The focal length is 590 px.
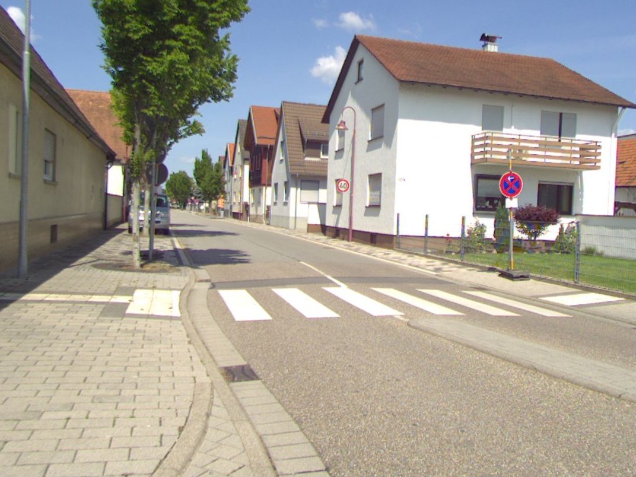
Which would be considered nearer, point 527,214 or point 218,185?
point 527,214

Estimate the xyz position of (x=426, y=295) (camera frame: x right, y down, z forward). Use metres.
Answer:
(1.97, 0.98, 10.66)

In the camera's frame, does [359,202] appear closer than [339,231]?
Yes

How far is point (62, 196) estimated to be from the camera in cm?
1745

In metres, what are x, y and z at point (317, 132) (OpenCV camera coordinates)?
(0.03, -7.27, 41.69)

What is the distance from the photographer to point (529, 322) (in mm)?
8292

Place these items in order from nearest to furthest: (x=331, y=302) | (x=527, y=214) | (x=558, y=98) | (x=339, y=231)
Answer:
1. (x=331, y=302)
2. (x=527, y=214)
3. (x=558, y=98)
4. (x=339, y=231)

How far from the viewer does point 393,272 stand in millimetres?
14693

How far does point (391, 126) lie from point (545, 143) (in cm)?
649

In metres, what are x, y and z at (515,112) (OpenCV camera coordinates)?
(7.92, -4.85, 23.24)

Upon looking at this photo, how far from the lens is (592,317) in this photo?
9.17 m

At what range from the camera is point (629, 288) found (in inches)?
453

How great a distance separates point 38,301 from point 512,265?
10750 millimetres

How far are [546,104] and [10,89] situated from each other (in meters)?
19.7

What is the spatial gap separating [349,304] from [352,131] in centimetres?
1933

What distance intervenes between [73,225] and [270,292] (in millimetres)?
10980

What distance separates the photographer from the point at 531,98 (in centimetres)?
2343

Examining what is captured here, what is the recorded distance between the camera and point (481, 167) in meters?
23.1

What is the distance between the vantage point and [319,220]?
35308 millimetres

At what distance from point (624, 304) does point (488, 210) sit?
13.1m

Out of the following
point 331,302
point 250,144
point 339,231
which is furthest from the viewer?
point 250,144

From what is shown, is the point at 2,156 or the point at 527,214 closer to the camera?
the point at 2,156

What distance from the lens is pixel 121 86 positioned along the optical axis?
43.5ft
